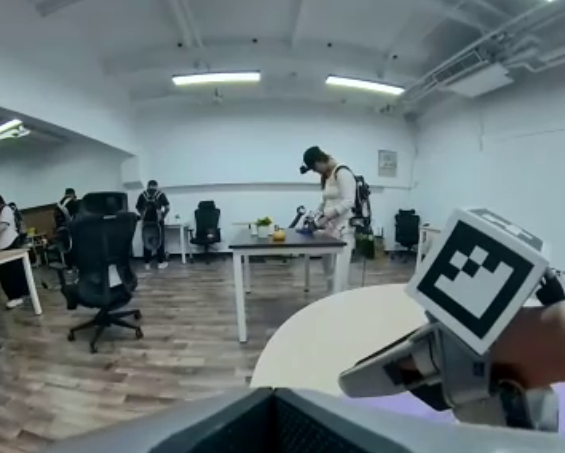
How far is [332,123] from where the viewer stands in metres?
4.716

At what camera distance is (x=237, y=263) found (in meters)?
1.579

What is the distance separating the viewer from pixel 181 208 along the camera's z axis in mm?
4623

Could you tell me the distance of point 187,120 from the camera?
440.7 cm

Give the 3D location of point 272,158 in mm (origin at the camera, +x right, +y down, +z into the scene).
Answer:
(-193, -1315, 4672)

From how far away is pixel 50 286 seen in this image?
8.683 feet

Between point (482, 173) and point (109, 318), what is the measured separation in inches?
198.70

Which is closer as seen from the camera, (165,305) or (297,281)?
(165,305)

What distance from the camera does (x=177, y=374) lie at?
1230 mm

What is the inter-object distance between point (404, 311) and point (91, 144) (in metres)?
4.487

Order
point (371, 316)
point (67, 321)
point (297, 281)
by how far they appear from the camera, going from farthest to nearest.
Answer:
point (297, 281), point (67, 321), point (371, 316)

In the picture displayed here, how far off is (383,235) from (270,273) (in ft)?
9.380

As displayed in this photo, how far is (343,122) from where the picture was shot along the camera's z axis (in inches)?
186.23

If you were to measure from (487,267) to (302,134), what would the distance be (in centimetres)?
492.2

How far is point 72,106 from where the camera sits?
94.21 inches

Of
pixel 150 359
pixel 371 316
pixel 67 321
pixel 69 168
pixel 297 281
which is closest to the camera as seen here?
pixel 371 316

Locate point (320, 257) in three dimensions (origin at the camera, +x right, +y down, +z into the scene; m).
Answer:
(0.715, 0.581, 4.523)

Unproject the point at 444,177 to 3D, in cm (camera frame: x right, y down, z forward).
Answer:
(297.1, -98.4, 407.8)

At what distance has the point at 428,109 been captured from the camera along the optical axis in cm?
441.1

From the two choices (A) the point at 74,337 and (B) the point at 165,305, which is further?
(B) the point at 165,305

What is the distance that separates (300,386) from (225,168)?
4654 millimetres

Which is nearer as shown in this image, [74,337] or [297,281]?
[74,337]

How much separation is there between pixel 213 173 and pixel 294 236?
3.203 metres
